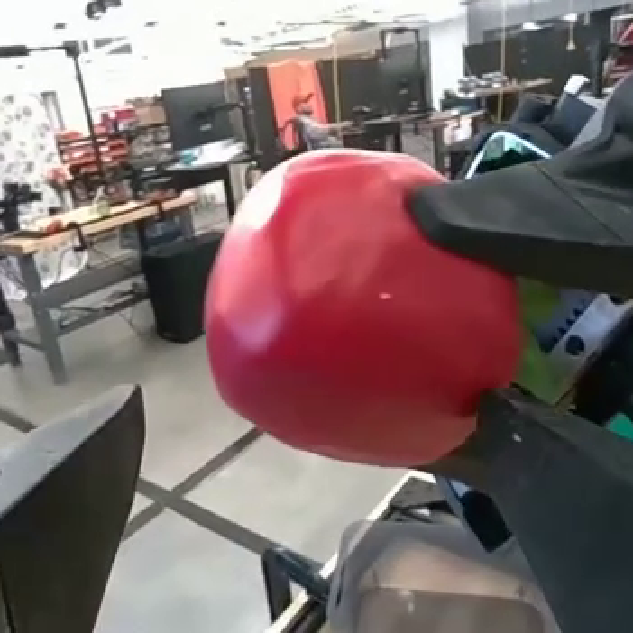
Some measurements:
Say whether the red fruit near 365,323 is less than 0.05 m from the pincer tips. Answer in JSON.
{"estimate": true}

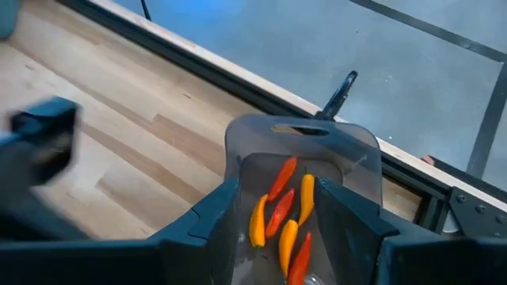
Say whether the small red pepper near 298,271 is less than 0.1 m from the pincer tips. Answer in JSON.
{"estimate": false}

